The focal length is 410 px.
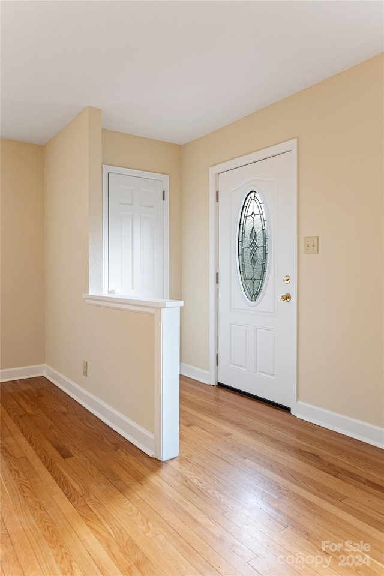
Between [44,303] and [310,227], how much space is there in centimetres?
289

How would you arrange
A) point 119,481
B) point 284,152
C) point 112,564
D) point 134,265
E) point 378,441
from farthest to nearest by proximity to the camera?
point 134,265, point 284,152, point 378,441, point 119,481, point 112,564

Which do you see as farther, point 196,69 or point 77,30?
point 196,69

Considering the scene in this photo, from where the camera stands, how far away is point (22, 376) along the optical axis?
4266 mm

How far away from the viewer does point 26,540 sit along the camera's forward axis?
5.56 ft

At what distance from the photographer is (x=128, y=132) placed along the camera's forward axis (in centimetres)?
402

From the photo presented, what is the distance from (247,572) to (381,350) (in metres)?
1.58

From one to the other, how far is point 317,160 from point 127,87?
4.86ft

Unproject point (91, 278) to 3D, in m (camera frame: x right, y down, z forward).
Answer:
(-0.83, -0.08, 3.38)

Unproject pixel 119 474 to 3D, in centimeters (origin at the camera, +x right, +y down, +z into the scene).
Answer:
(-40, 102, 223)

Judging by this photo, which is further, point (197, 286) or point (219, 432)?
point (197, 286)

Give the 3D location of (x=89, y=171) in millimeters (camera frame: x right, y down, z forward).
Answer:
(-833, -945, 3318)

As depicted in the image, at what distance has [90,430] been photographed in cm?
287

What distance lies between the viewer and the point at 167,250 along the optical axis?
171 inches

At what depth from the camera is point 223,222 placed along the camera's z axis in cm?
385

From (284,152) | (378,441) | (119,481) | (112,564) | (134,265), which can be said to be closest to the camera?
(112,564)

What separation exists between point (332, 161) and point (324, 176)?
11 centimetres

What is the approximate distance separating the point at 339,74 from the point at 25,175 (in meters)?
3.10

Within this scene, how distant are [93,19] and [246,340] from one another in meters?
2.58

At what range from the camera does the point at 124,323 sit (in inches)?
110

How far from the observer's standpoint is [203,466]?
7.66 ft

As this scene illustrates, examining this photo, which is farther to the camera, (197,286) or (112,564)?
(197,286)

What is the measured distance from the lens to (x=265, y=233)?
11.2ft
